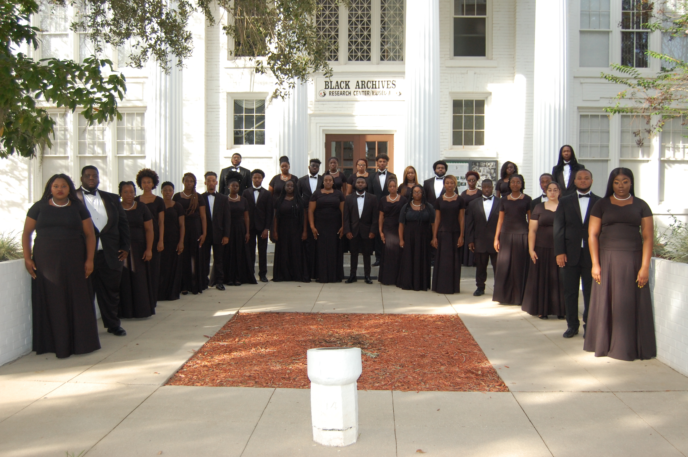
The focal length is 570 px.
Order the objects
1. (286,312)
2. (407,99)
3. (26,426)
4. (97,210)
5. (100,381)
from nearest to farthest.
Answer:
(26,426) → (100,381) → (97,210) → (286,312) → (407,99)

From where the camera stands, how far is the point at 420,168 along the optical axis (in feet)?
41.8

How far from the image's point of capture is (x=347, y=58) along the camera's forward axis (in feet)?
50.5

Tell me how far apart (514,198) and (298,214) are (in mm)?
4244

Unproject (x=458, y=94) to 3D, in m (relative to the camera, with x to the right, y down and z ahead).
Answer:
(3.11, -3.63, 15.51)

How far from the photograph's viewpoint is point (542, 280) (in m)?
8.07

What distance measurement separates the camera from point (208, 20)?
1455cm

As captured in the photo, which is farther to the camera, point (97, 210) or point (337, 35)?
point (337, 35)

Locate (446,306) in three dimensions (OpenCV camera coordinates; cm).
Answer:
(160, 122, 898)

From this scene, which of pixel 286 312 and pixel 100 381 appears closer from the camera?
pixel 100 381

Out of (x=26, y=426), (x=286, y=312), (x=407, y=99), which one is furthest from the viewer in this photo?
(x=407, y=99)

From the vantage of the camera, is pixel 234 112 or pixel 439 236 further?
pixel 234 112

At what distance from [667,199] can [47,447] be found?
1580 centimetres

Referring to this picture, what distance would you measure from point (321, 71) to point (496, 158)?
17.0 ft

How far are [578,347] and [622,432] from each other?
2.49 metres

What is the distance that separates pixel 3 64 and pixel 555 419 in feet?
19.6

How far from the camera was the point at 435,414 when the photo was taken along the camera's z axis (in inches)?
179

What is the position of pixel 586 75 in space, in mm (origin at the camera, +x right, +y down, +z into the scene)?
(6404, -4045, 15180)

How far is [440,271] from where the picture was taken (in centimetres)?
1005

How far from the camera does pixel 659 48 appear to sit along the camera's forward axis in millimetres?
15211

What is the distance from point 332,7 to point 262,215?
7321mm

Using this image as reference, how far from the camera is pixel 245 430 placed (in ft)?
13.9

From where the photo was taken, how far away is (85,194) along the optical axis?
22.8ft
